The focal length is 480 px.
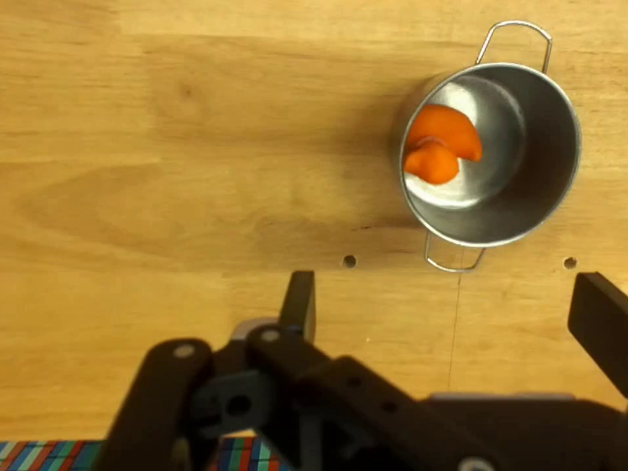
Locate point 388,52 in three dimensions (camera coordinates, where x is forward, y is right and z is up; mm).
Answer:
(286, 45, 110)

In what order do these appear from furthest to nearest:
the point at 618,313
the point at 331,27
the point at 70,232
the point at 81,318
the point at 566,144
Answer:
the point at 81,318 > the point at 70,232 > the point at 331,27 > the point at 566,144 > the point at 618,313

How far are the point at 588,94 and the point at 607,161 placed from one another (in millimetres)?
47

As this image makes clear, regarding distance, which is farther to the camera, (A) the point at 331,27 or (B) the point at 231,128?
(B) the point at 231,128

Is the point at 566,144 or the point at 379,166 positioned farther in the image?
the point at 379,166

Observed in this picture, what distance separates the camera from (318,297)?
1.120 ft

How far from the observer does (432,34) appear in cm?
28.1

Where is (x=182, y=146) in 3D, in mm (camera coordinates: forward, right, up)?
(309, -82, 56)

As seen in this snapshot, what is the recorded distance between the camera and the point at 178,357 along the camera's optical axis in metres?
0.11

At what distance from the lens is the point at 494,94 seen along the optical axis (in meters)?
0.28

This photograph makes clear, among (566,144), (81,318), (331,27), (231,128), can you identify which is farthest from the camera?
(81,318)

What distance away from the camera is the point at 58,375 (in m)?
0.37

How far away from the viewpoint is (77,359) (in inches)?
14.32

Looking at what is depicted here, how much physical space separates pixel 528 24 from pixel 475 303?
0.19 m

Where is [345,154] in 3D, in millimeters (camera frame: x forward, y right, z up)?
(307, 20, 52)

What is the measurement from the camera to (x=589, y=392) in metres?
0.36

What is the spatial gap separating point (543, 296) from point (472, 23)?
194 millimetres

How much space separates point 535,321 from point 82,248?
0.32 metres

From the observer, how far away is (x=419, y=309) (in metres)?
0.34

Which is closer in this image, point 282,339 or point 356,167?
point 282,339

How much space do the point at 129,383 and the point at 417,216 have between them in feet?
0.83

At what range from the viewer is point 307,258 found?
332 mm

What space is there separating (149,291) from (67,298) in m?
0.06
